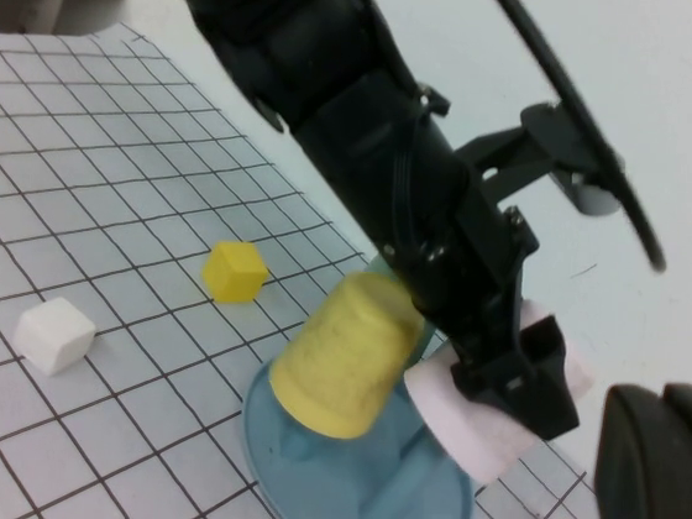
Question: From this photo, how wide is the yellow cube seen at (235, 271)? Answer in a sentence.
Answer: The breadth of the yellow cube seen at (235, 271) is about 4.8 centimeters.

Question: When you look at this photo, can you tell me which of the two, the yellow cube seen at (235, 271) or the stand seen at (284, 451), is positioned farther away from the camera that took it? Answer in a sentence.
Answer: Looking at the yellow cube seen at (235, 271) and the stand seen at (284, 451), the one further back is the yellow cube.

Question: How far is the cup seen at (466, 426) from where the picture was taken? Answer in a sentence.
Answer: The photo places the cup seen at (466, 426) at a depth of 35.8 centimeters.

